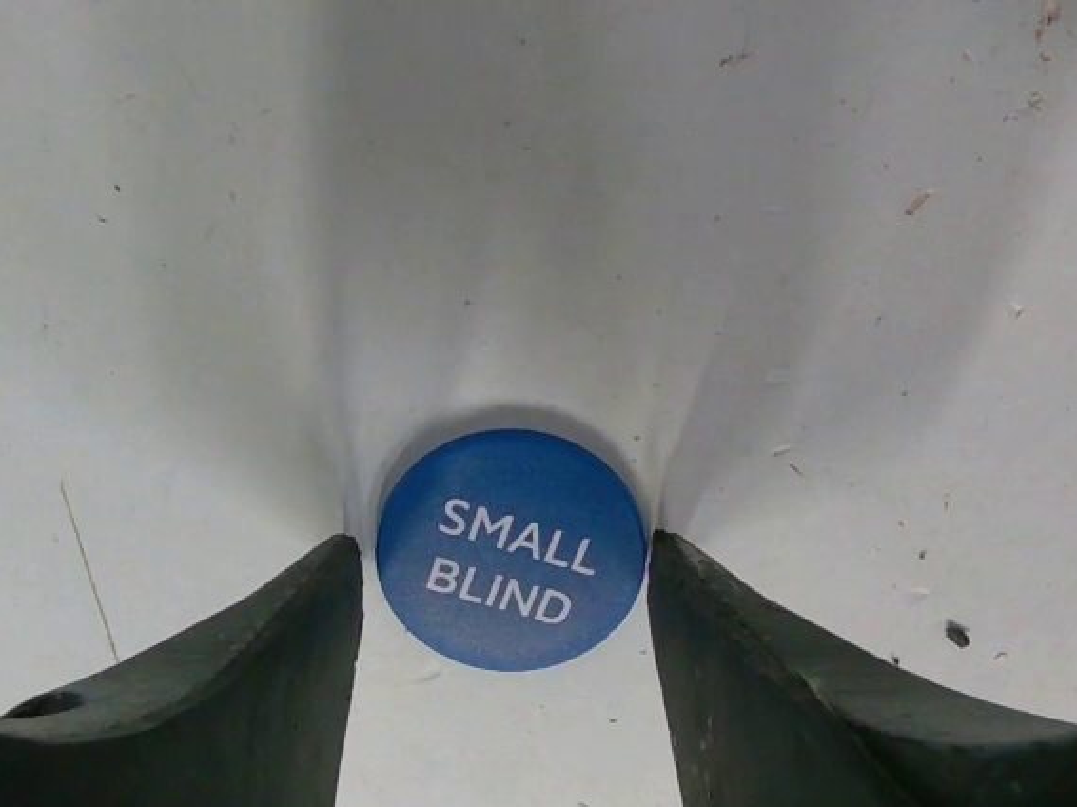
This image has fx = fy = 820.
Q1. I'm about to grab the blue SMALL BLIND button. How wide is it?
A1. Around 4.8 cm

